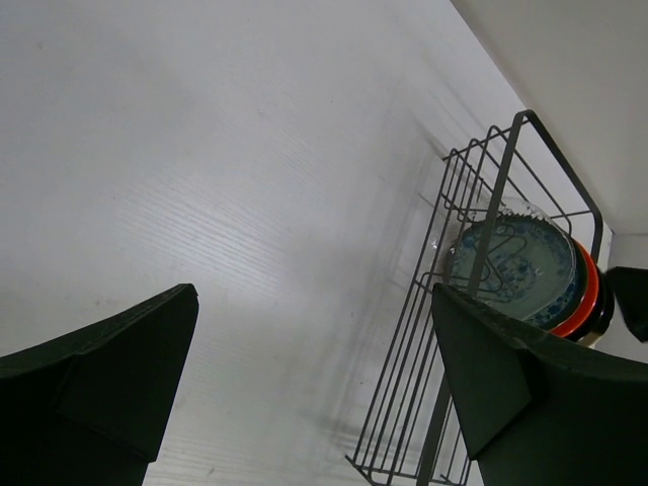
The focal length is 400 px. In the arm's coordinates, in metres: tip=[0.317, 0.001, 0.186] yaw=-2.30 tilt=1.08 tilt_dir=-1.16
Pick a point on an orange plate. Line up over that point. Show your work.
Orange plate: at (574, 321)
Where the gripper would land: (170, 280)
Gap right in the image ≈ 0.375 m
Gap up in the image ≈ -0.052 m
Image right, in the arm's axes = (cos(yaw), sin(yaw)) = (cos(-2.30), sin(-2.30)) = (-0.666, -0.746)
Image up, in the arm's axes = (-sin(yaw), cos(yaw)) = (0.746, -0.666)
Move = gap right × image right + gap up × image up = 0.375 × (-0.666, -0.746) + (-0.052) × (0.746, -0.666) = (-0.289, -0.245) m
New position = tip + move = (0.317, 0.001) + (-0.289, -0.245) = (0.028, -0.244) m
Distance to move = √((-0.289)² + (-0.245)²) = 0.379 m
Lined up already (within 0.02 m)? 0.379 ≥ 0.02, so no
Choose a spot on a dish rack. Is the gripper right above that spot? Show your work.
Dish rack: at (410, 442)
Where the gripper would land: (170, 280)
Gap right in the image ≈ 0.274 m
Gap up in the image ≈ -0.197 m
Image right, in the arm's axes = (cos(yaw), sin(yaw)) = (cos(-2.30), sin(-2.30)) = (-0.666, -0.746)
Image up, in the arm's axes = (-sin(yaw), cos(yaw)) = (0.746, -0.666)
Move = gap right × image right + gap up × image up = 0.274 × (-0.666, -0.746) + (-0.197) × (0.746, -0.666) = (-0.329, -0.073) m
New position = tip + move = (0.317, 0.001) + (-0.329, -0.073) = (-0.012, -0.072) m
Distance to move = √((-0.329)² + (-0.073)²) = 0.337 m
Lined up (within 0.02 m)? 0.337 ≥ 0.02, so no
